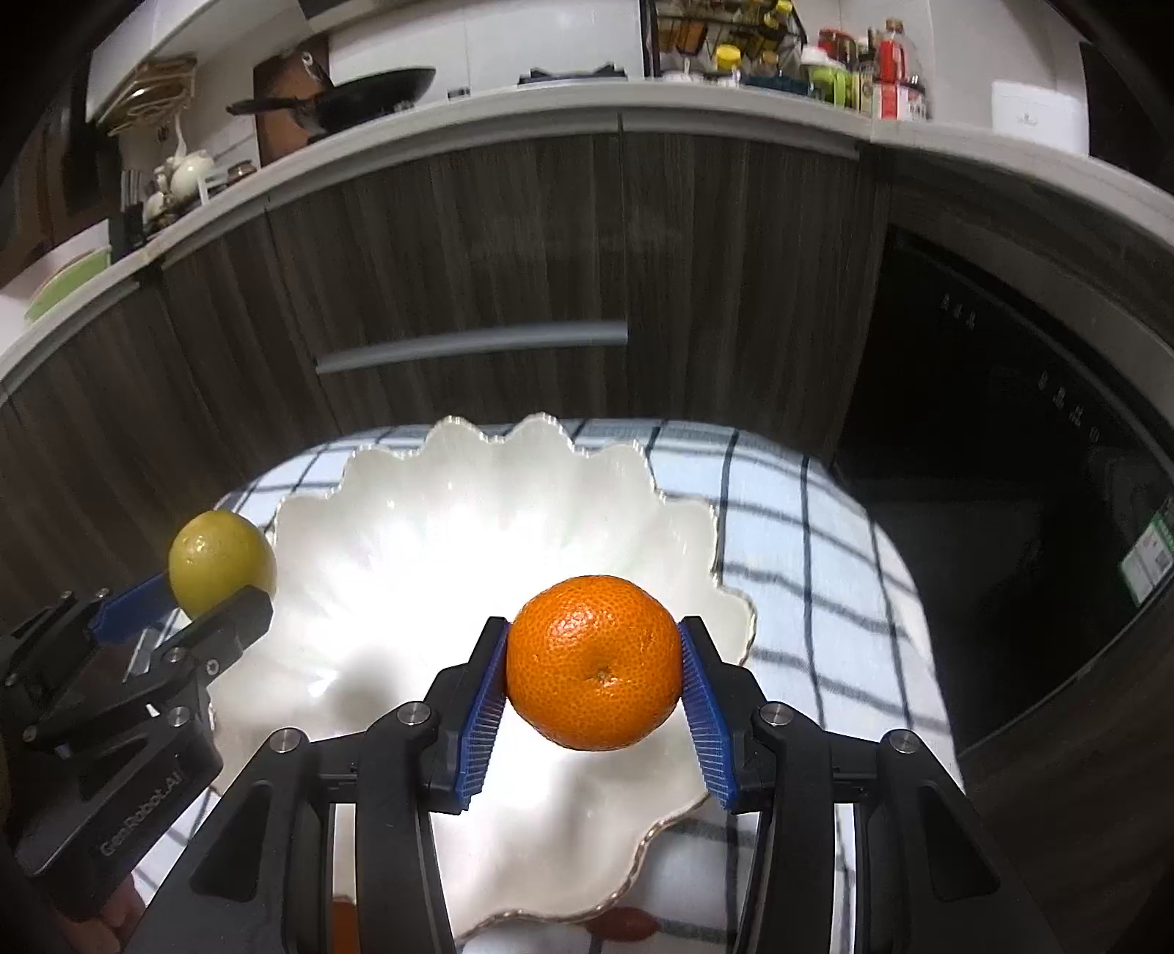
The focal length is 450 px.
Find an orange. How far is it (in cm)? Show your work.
Pixel: (593, 650)
Endpoints: (505, 663), (681, 663)
Span in pixels = 681 - 505 = 176 px
Physical span: about 4.1 cm
Depth = focal length * physical span / span in pixels = 450 * 4.1 / 176 = 10.5 cm
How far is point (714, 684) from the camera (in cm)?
8.8
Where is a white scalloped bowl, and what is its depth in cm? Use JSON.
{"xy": [393, 568], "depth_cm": 27.4}
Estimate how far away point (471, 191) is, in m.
0.517
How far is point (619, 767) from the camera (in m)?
0.179
